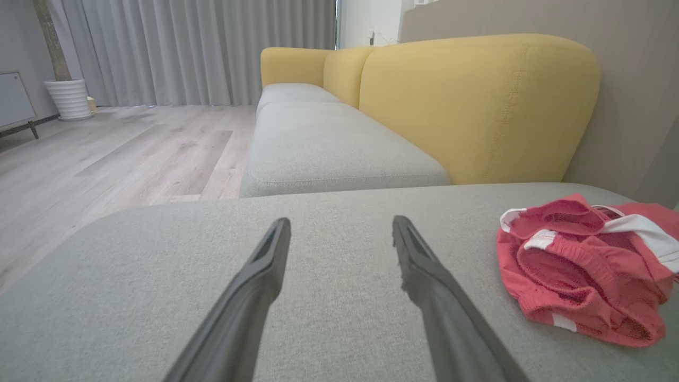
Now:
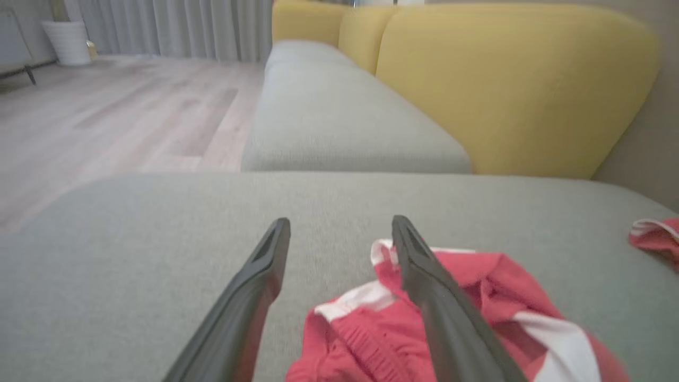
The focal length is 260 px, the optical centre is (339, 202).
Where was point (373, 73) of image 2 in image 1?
[356, 107]
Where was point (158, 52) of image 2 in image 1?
[155, 102]
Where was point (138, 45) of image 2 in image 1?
[136, 98]
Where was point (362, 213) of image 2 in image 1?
[346, 221]
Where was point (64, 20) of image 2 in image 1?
[66, 79]
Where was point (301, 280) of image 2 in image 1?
[296, 275]
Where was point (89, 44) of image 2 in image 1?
[89, 99]
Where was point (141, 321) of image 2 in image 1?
[162, 315]
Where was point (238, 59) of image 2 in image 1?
[232, 104]
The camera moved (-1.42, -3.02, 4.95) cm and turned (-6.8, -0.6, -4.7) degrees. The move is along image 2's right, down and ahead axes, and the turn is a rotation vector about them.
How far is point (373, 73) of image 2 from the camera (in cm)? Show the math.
In image 1: (356, 107)
Lens distortion: small
Corrected for the turn = (356, 107) rotated by (6.8, 0.6, 4.7) degrees = (369, 72)
Disparity in x = 369 - 373 = -4 px, too small to triangulate
Depth ~ 151.5 cm
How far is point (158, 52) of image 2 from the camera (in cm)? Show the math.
In image 1: (155, 102)
Lens distortion: too large to triangulate
Depth ~ 303.5 cm
